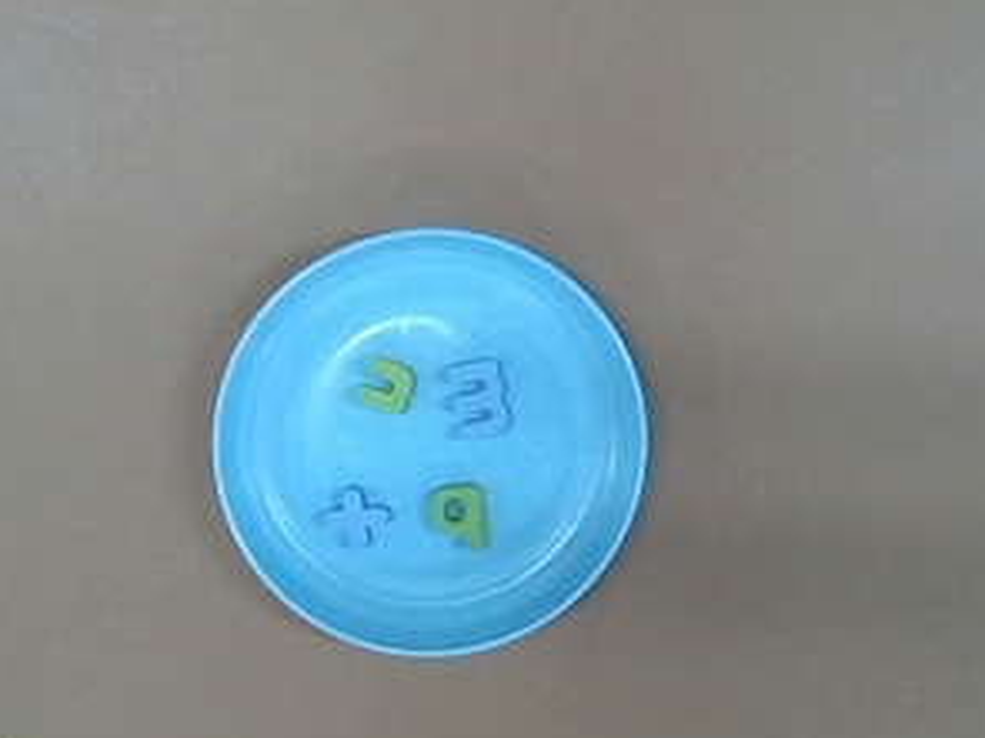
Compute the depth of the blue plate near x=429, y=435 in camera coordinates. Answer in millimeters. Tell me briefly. Looking through the camera, the blue plate near x=429, y=435 is about 615 mm away.
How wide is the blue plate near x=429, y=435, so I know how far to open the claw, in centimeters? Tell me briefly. For the blue plate near x=429, y=435, the width is 19.9 cm.
